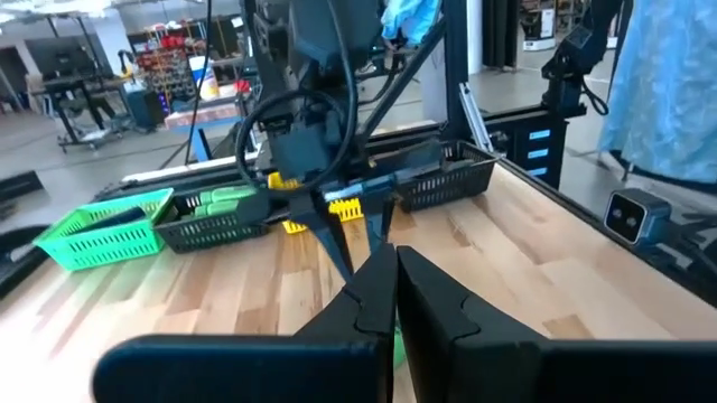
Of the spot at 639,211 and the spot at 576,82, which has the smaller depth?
spot at 639,211
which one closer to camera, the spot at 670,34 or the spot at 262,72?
spot at 262,72
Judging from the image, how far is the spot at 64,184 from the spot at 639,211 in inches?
185.6
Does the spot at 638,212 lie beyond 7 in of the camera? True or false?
True
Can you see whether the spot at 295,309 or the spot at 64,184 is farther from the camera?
spot at 64,184
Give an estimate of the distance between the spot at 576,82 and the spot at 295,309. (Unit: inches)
29.0
